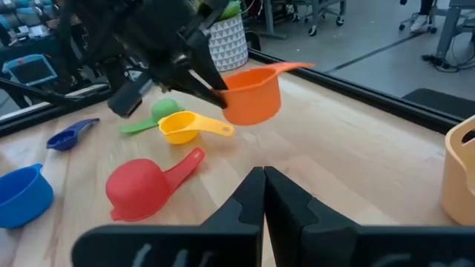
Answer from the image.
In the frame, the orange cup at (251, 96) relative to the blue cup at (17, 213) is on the right.
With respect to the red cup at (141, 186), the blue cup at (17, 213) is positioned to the left in the frame.
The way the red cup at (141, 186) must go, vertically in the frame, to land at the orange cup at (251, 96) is up.
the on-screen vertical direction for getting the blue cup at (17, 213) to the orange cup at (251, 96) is up
